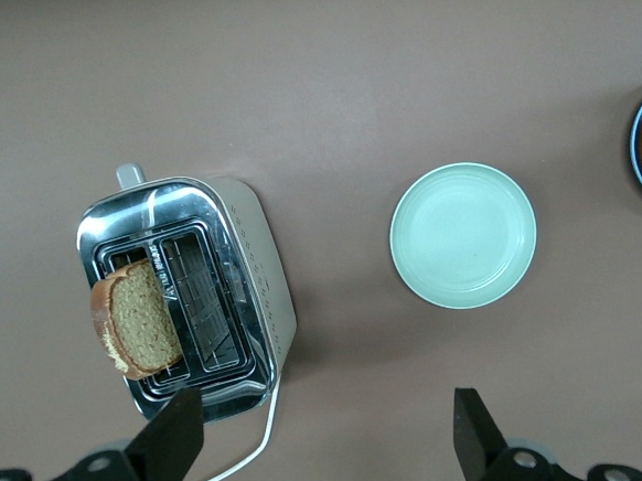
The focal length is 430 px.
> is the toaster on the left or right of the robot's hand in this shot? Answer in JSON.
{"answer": "left"}
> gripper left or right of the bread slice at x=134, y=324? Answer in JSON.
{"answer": "right"}
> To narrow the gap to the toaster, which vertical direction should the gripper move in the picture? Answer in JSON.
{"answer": "up"}
